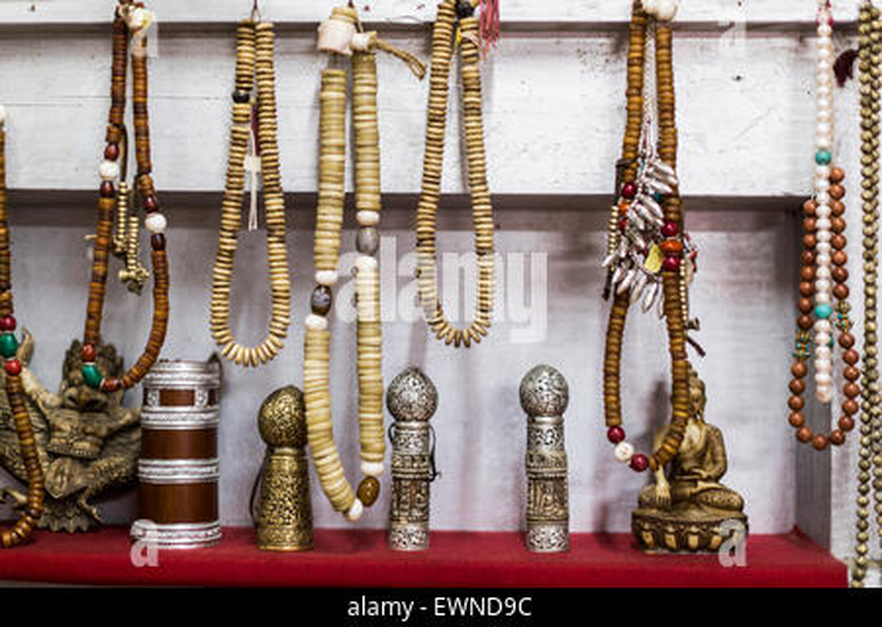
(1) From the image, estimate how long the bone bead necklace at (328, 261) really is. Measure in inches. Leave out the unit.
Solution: 11.1
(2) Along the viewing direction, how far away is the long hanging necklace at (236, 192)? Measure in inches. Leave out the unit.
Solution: 31.7
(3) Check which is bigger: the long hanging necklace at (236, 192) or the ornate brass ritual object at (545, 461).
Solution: long hanging necklace
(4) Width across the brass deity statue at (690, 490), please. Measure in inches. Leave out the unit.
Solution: 2.2
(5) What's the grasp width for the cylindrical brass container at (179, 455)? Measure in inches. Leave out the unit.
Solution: 1.7
